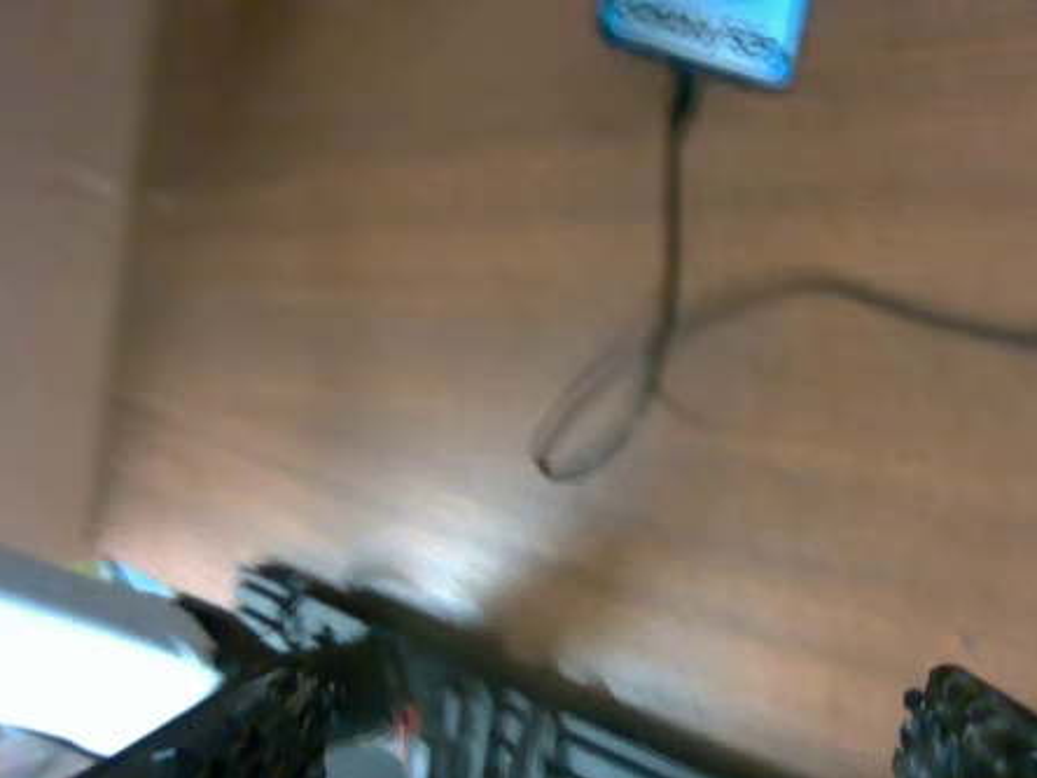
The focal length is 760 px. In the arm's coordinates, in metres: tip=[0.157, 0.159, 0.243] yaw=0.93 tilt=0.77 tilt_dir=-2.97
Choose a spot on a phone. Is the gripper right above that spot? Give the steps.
Phone: pixel (722, 36)
Going straight down, the gripper lands at: (996, 545)
Offset right in the image ≈ -0.091 m
Offset up in the image ≈ 0.214 m
Image right, in the arm's axes = (cos(yaw), sin(yaw)) = (cos(0.93), sin(0.93)) = (0.598, 0.802)
Image up, in the arm's axes = (-sin(yaw), cos(yaw)) = (-0.802, 0.598)
Move = offset right × image right + offset up × image up = -0.091 × (0.598, 0.802) + 0.214 × (-0.802, 0.598) = (-0.226, 0.055) m
New position = tip + move = (0.157, 0.159) + (-0.226, 0.055) = (-0.069, 0.214) m
Length of the move = √((-0.226)² + 0.055²) = 0.233 m
Lined up (within 0.02 m)? 0.233 ≥ 0.02, so no
